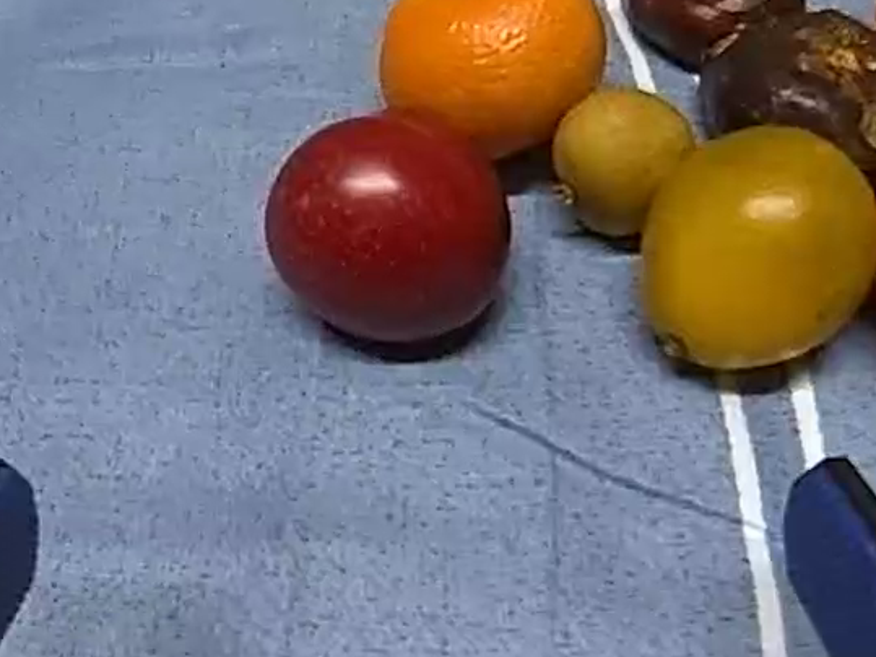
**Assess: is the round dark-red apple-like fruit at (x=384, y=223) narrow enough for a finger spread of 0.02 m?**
No.

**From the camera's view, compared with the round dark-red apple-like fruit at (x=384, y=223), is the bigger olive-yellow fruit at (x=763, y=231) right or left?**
right

